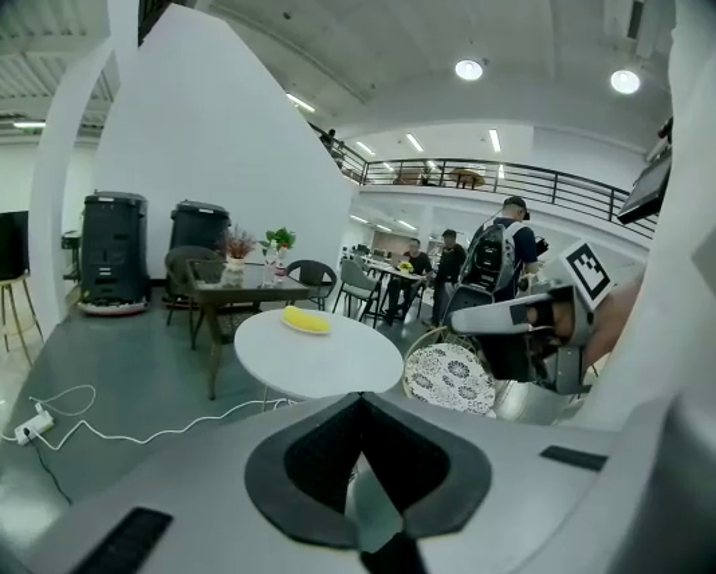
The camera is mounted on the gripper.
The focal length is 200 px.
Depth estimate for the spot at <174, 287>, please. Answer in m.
Looks like 1.52 metres.

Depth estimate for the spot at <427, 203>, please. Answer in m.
Looks like 4.44 metres.

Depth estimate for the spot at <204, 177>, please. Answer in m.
Looks like 1.88 metres.

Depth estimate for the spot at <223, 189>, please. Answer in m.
Looks like 2.09 metres.

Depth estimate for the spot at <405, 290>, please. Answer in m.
Looks like 3.11 metres.

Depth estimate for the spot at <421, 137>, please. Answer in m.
Looks like 4.90 metres.

